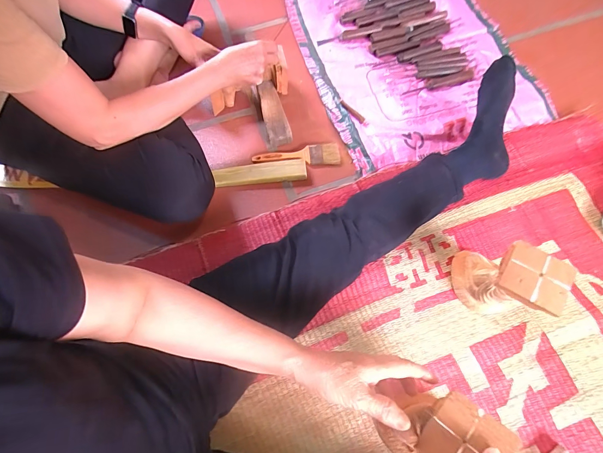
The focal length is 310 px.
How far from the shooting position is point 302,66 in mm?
746

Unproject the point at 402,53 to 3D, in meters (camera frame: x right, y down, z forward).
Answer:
(0.237, -0.407, 0.741)

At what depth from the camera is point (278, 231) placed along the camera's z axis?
599mm

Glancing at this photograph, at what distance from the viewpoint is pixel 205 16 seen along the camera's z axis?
821mm

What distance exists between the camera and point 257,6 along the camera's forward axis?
834 mm

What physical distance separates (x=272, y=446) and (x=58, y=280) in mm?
402

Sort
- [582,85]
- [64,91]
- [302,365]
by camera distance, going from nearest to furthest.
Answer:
[302,365], [64,91], [582,85]

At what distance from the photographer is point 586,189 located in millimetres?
605

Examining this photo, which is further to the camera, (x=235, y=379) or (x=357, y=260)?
(x=357, y=260)

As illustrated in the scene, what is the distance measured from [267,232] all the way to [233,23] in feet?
2.063

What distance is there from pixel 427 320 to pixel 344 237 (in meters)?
0.213

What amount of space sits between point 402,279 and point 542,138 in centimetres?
42.3

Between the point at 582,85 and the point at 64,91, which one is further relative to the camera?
the point at 582,85

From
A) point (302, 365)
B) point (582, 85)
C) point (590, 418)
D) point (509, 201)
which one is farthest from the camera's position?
point (582, 85)

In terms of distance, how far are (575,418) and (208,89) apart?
0.797m

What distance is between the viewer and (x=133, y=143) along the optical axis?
20.19 inches

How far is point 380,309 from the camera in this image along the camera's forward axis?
54.5 cm

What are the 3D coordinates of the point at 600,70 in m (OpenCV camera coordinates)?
(0.662, -0.345, 0.697)

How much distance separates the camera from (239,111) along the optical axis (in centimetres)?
70.1

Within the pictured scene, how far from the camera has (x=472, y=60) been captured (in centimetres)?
72.7

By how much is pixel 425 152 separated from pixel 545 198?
0.236 meters

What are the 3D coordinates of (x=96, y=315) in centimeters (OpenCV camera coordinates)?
(-17.3, 7.5, 26.5)

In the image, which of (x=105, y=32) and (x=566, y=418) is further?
(x=105, y=32)
